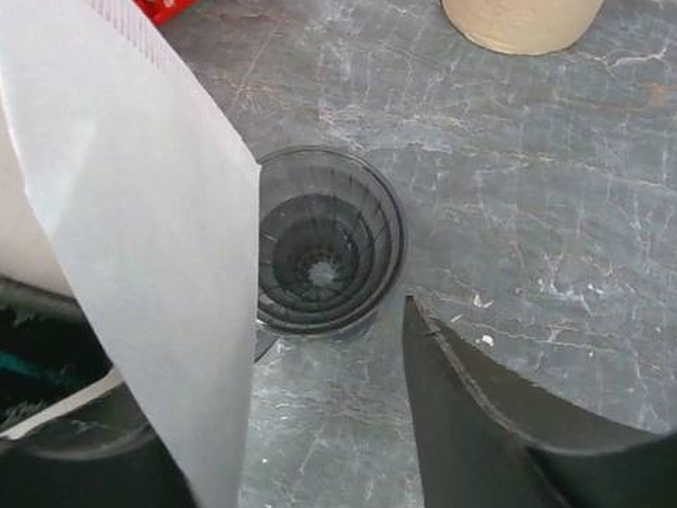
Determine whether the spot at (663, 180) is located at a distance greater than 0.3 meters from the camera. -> yep
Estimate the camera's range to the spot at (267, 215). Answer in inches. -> Roughly 14.1 inches.
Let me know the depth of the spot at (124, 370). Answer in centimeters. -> Close to 7.6 centimeters.
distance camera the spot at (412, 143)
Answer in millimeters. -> About 418 millimeters from the camera.
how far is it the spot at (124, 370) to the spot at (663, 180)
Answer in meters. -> Close to 0.411 meters.
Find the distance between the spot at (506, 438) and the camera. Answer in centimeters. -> The depth is 6.7 centimeters.
